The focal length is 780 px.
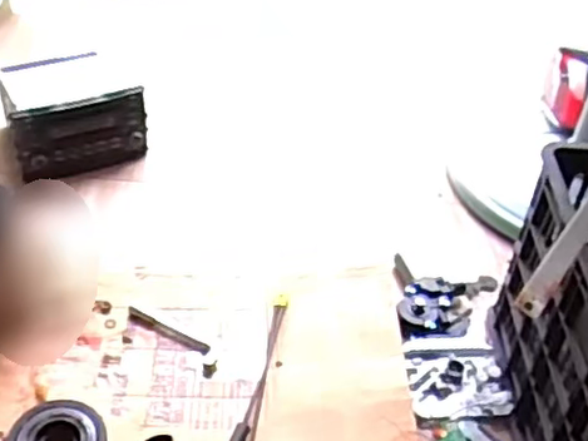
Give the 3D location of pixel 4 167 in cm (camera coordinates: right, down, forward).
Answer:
(-46.2, -8.5, 123.9)

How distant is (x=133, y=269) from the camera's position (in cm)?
109.2

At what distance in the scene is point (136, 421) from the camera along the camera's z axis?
0.91 meters

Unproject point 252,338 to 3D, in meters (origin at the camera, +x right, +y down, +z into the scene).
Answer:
(-0.053, 0.151, 0.994)

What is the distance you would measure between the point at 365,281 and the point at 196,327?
0.24m

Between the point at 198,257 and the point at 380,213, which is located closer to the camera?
the point at 198,257

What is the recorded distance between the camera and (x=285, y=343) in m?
1.00

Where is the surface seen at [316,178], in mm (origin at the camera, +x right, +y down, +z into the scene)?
(38, -71, 1316)

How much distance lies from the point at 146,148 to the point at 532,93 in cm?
70.4

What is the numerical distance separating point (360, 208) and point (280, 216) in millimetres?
132

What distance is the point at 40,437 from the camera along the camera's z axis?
0.84m

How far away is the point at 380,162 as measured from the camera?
1.35m

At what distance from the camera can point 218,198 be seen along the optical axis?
1278 millimetres

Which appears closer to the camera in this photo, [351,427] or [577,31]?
[351,427]

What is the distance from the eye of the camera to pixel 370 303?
3.387 ft

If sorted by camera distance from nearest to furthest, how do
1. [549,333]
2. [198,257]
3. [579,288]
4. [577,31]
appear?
[579,288] → [549,333] → [198,257] → [577,31]

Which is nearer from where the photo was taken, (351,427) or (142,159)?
(351,427)

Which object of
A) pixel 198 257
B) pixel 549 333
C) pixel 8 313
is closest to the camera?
pixel 549 333

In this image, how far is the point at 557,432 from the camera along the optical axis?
0.82 metres

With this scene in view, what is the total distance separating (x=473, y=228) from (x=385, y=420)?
0.43 metres

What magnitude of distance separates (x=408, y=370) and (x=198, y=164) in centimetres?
52.7

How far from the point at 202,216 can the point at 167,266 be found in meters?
0.15

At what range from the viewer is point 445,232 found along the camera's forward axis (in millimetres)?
1226
